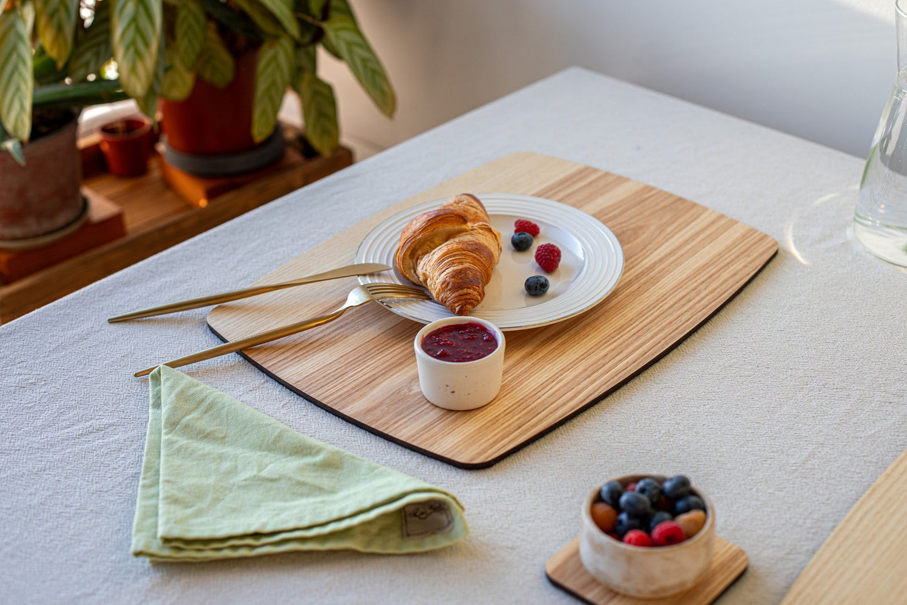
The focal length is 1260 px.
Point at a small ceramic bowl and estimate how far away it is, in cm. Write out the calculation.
Pixel: (646, 559)
Edge pixels: (580, 551), (711, 560)
Span in the image = √((711 − 580)² + (560 − 551)²) = 131 px
Actual span ≈ 7.5 cm
Depth = focal length × actual span / span in the image = 1260 × 7.5 / 131 = 72.1 cm
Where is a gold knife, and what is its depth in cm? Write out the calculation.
Pixel: (254, 290)
Edge pixels: (107, 320), (387, 266)
Span in the image = √((387 − 107)² + (320 − 266)²) = 285 px
Actual span ≈ 21.6 cm
Depth = focal length × actual span / span in the image = 1260 × 21.6 / 285 = 95.5 cm
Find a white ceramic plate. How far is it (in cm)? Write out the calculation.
Pixel: (513, 266)
Edge pixels: (358, 260), (622, 262)
Span in the image = √((622 − 358)² + (262 − 260)²) = 264 px
Actual span ≈ 20.8 cm
Depth = focal length × actual span / span in the image = 1260 × 20.8 / 264 = 99.3 cm
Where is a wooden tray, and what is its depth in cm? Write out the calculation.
Pixel: (534, 361)
Edge pixels: (271, 374), (774, 248)
Span in the image = √((774 − 271)² + (374 − 248)²) = 519 px
Actual span ≈ 38.2 cm
Depth = focal length × actual span / span in the image = 1260 × 38.2 / 519 = 92.7 cm
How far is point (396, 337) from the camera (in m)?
0.923
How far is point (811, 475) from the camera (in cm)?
81.1
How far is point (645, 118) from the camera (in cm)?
124.9
